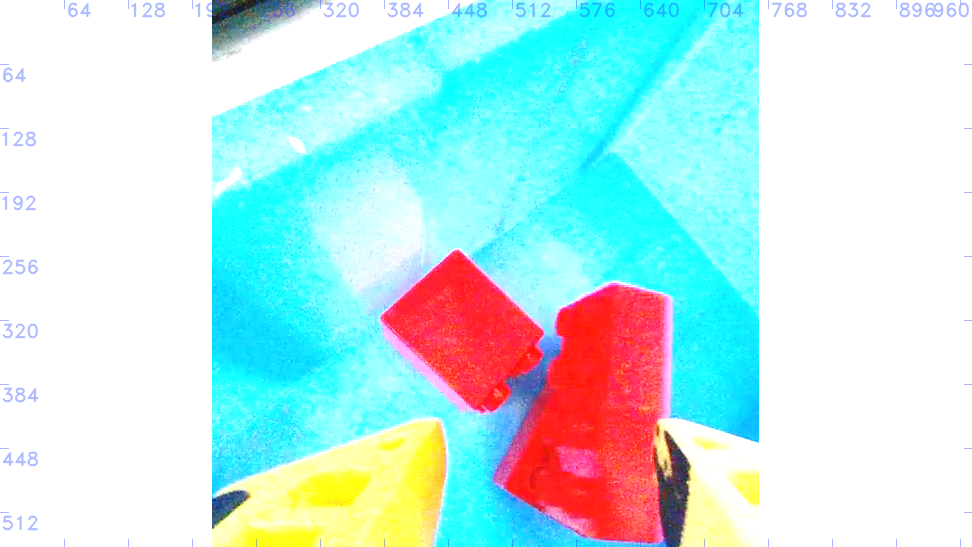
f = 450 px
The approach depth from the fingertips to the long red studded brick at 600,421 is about 1.7 centimeters.
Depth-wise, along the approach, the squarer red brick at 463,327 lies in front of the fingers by 4.5 centimeters.
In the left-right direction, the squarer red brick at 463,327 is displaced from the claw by 2.5 centimeters left.
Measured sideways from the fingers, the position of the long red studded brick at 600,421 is 1.3 centimeters right.
